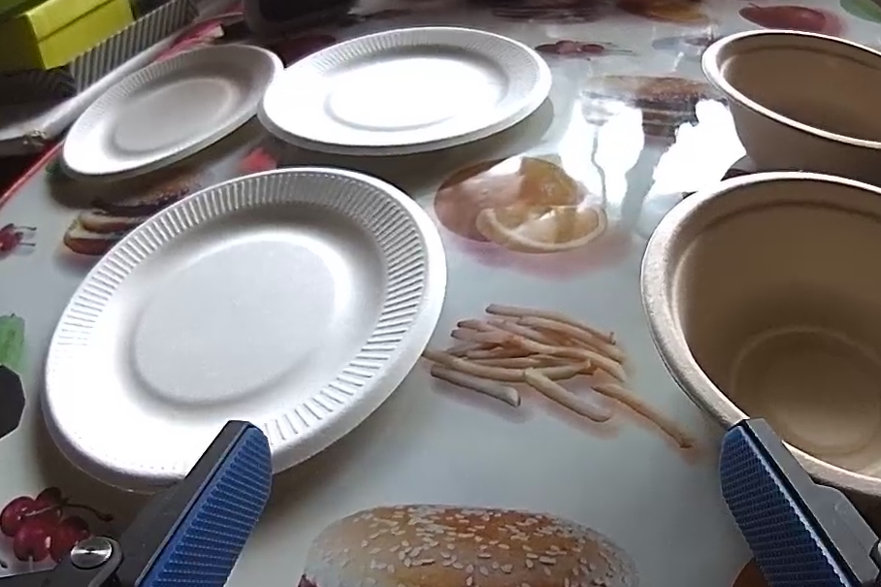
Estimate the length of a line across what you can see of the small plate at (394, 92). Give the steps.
Actual span: about 17.4 cm
Edges: (260, 111), (549, 71)
Apparent span = sqrt((549 - 260)^2 + (111 - 71)^2) = 292 px
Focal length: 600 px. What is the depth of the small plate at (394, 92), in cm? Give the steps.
Depth = focal length * actual span / apparent span = 600 * 17.4 / 292 = 35.8 cm
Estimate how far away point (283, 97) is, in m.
0.34
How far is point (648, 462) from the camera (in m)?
0.17
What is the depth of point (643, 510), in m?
0.15
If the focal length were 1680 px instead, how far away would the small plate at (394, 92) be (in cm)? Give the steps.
Depth = focal length * actual span / apparent span = 1680 * 17.4 / 292 = 100.1 cm
